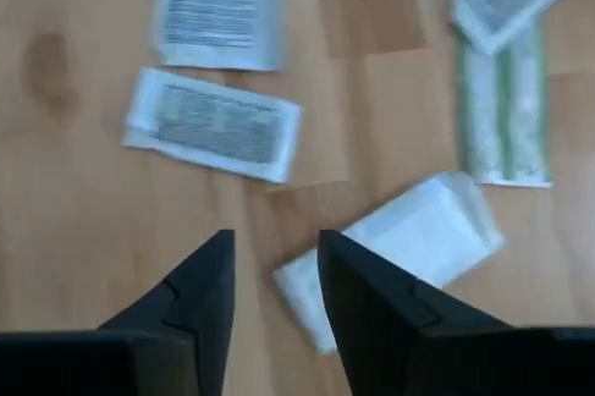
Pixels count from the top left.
### I'm curious how long the small white printed strip packet @ column 221, row 127 is. Roughly is fine. Tell me briefly.
About 65 mm.

### what depth is the small white printed strip packet @ column 221, row 127 at
Roughly is fine. Tell me briefly.
Roughly 154 mm from the viewpoint.

### Give me the width of the small white printed strip packet @ column 221, row 127, please. Roughly is fine. Reply in plain English.
The small white printed strip packet @ column 221, row 127: about 32 mm.

